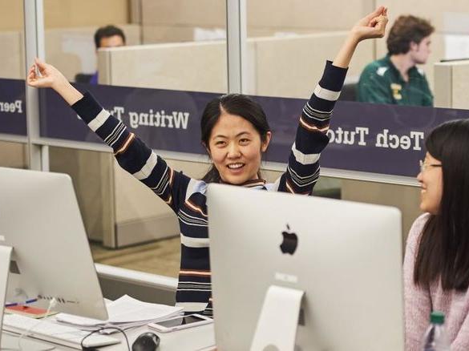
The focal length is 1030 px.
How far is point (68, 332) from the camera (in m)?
2.783
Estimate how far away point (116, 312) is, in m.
2.867
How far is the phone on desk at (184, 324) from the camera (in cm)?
278.3
